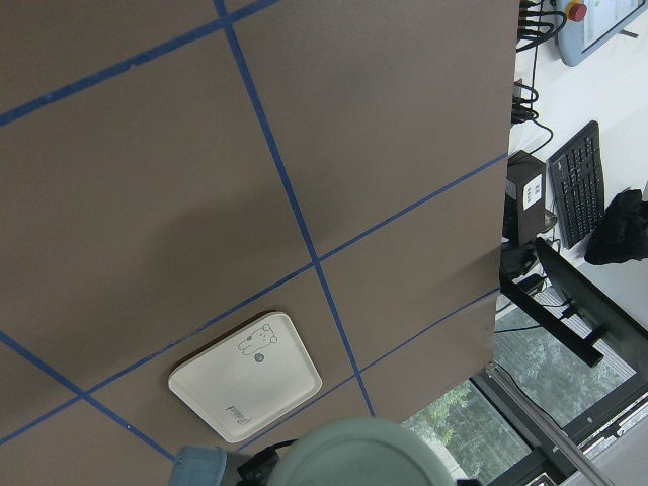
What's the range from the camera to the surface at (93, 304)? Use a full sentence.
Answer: Looking through the camera, the surface at (93, 304) is about 23.7 inches away.
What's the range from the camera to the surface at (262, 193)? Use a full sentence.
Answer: Looking through the camera, the surface at (262, 193) is about 24.7 inches away.
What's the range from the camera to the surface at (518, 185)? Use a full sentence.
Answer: Looking through the camera, the surface at (518, 185) is about 38.8 inches away.
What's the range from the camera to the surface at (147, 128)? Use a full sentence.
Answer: Looking through the camera, the surface at (147, 128) is about 19.8 inches away.
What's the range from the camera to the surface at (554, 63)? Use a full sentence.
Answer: Looking through the camera, the surface at (554, 63) is about 35.2 inches away.
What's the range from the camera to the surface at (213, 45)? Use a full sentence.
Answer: Looking through the camera, the surface at (213, 45) is about 19.1 inches away.
